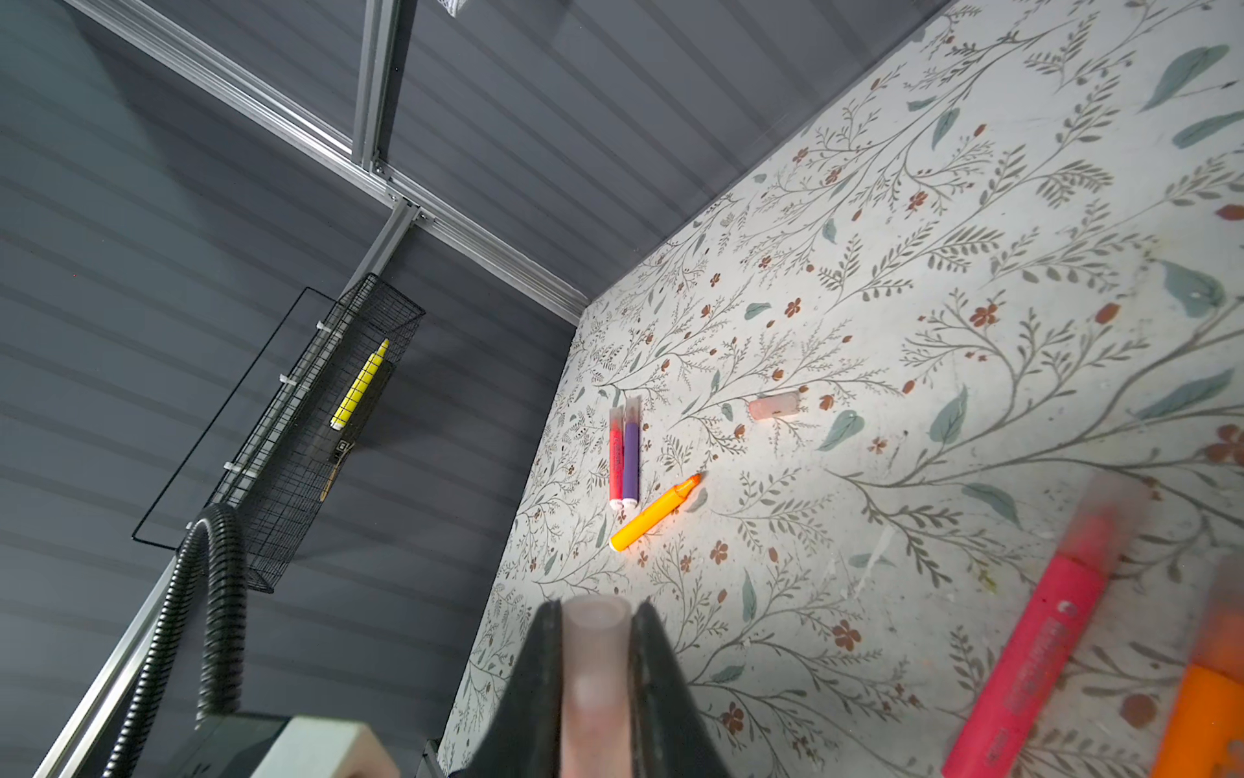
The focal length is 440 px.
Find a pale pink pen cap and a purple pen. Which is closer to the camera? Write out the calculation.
Pale pink pen cap: at (1112, 509), depth ≈ 16.8 cm
Purple pen: at (632, 400), depth ≈ 52.9 cm
Comparison: 16.8 < 52.9
Closer: pale pink pen cap
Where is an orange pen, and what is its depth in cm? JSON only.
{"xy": [667, 504], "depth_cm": 38.5}
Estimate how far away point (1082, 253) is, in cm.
21.6
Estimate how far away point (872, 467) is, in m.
0.259
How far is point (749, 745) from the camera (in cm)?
24.9
